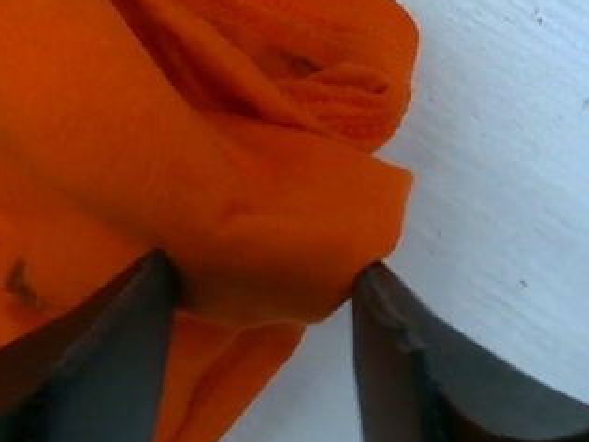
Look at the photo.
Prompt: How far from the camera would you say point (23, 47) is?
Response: Approximately 143 millimetres

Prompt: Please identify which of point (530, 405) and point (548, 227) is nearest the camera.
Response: Point (530, 405)

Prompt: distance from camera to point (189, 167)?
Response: Approximately 147 millimetres

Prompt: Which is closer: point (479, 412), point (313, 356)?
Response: Point (479, 412)

